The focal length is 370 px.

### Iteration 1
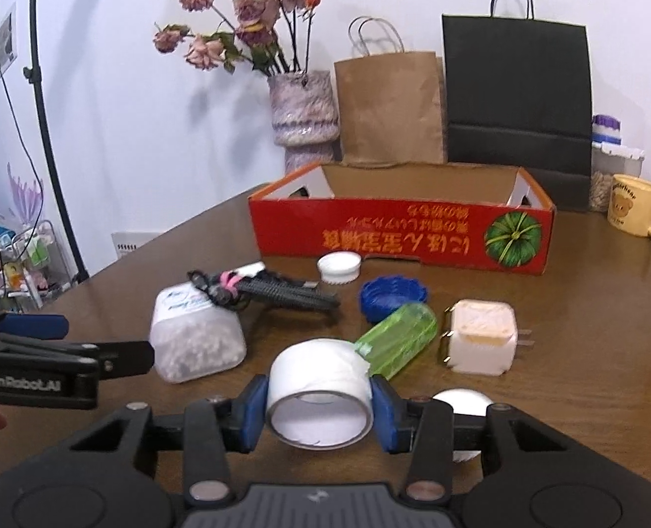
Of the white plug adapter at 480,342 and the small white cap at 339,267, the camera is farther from the small white cap.

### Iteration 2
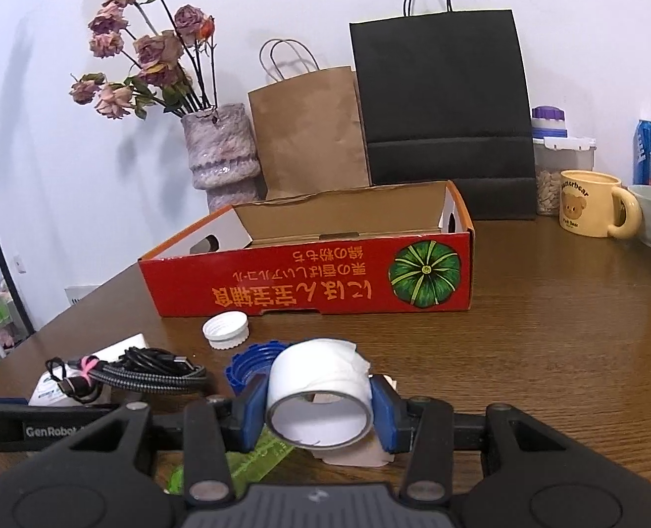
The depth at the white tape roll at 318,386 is 117 mm.

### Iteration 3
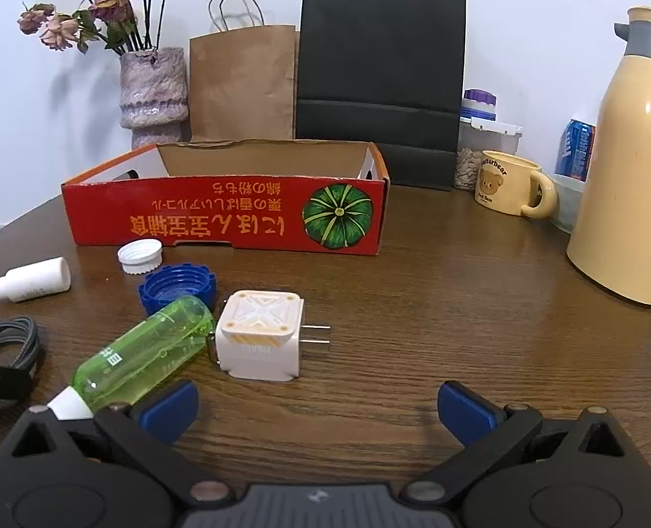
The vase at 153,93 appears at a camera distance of 536 mm.

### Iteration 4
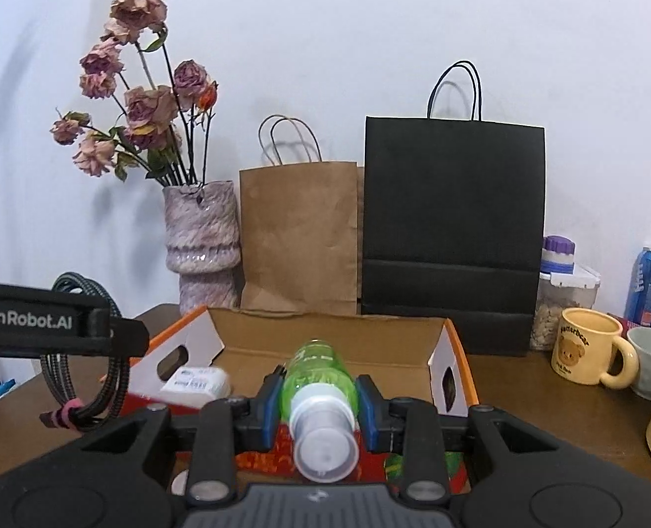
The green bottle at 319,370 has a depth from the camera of 130 mm.
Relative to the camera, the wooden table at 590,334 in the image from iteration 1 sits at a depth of 234 mm.

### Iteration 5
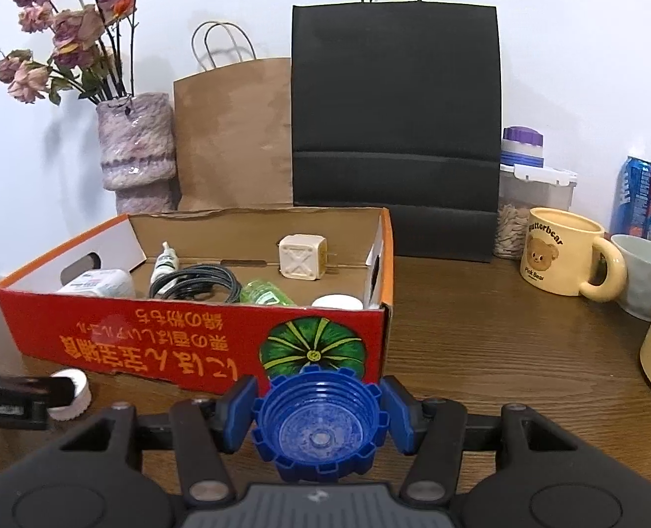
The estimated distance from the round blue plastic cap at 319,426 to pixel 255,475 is 71 mm.
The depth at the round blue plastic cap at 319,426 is 117 mm.
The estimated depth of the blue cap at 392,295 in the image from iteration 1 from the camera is 285 mm.
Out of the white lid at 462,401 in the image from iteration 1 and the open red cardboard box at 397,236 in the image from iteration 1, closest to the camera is the white lid.
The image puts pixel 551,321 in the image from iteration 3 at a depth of 246 mm.
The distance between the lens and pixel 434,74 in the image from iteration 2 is 463 mm.
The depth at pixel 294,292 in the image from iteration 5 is 354 mm.
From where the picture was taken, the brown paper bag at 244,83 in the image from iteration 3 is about 565 mm away.
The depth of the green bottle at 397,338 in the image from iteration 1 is 215 mm.
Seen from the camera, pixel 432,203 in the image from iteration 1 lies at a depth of 335 mm.
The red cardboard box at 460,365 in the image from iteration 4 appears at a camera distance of 325 mm.
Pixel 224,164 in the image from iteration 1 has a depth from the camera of 907 mm.
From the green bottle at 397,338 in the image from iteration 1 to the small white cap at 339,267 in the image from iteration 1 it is 140 mm.
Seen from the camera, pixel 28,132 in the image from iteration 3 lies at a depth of 706 mm.
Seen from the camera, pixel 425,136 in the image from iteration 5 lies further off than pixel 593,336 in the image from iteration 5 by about 133 mm.
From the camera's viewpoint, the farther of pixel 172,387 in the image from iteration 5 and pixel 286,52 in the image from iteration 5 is pixel 286,52 in the image from iteration 5.
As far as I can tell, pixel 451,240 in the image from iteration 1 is 346 mm from the camera.
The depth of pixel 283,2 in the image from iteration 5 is 460 mm.
